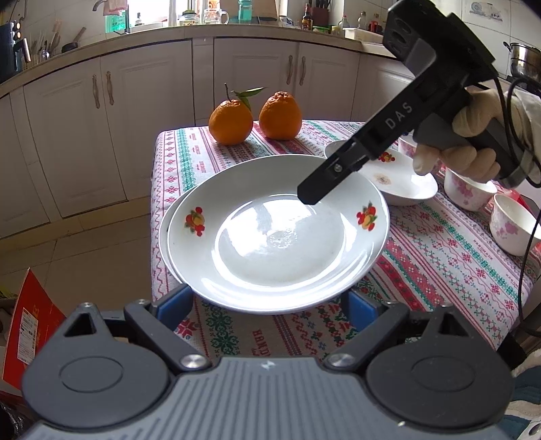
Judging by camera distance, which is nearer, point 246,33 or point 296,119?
point 296,119

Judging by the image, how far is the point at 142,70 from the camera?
0.75m

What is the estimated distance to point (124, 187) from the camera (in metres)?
1.02

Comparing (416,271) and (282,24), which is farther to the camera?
(282,24)

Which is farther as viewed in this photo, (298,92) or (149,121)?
(298,92)

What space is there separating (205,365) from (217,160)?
14.02 inches

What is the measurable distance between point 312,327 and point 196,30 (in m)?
1.02

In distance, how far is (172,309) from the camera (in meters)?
0.11

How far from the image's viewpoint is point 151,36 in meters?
0.66

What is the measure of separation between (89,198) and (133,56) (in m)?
0.66

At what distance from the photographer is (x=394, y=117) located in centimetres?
12.0

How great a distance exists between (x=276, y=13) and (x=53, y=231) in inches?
68.30

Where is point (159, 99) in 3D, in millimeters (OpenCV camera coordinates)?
(-435, -513, 855)

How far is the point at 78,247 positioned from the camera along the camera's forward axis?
37.38 inches

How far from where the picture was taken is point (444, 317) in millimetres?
76

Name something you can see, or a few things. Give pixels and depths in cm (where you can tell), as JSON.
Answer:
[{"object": "counter", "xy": [440, 257], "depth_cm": 23.7}, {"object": "plate", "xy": [277, 234], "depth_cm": 20.5}, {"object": "cups", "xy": [514, 227]}]

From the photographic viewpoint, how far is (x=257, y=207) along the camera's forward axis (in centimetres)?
22.9

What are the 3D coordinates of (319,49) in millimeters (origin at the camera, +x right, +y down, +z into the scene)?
(242, -831, 955)
